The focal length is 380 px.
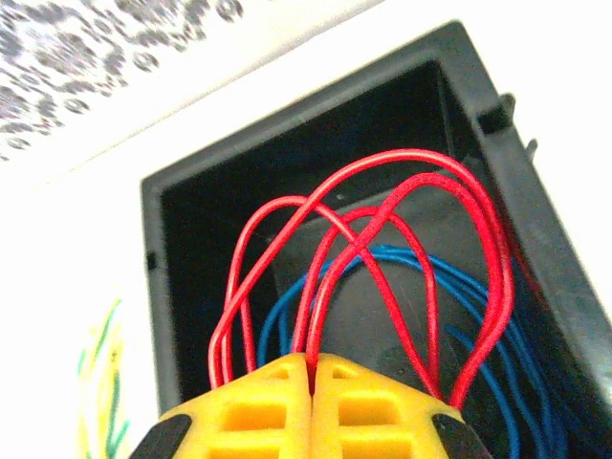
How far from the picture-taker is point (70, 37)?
0.20 meters

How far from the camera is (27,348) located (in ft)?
0.89

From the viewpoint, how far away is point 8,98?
223mm

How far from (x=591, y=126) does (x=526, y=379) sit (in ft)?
0.34

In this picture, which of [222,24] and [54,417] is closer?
[222,24]

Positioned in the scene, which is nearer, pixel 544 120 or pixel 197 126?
pixel 544 120

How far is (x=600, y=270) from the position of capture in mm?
141

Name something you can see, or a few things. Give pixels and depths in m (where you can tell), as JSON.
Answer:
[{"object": "blue wire coil", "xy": [397, 252]}, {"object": "black bin", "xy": [191, 229], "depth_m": 0.142}, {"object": "cables", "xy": [500, 276]}]

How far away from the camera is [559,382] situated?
9.9 cm

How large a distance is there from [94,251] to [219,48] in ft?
0.53

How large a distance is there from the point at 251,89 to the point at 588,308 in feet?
0.69

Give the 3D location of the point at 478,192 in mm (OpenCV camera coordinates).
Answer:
(43, -10, 93)

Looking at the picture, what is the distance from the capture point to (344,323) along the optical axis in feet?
0.57

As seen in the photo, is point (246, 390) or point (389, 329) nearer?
point (246, 390)

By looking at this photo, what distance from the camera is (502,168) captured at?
0.293 feet

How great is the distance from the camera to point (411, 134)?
0.14m

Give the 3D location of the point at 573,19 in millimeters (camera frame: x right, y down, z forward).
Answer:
(118, -94, 164)

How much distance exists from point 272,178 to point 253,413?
0.09 m
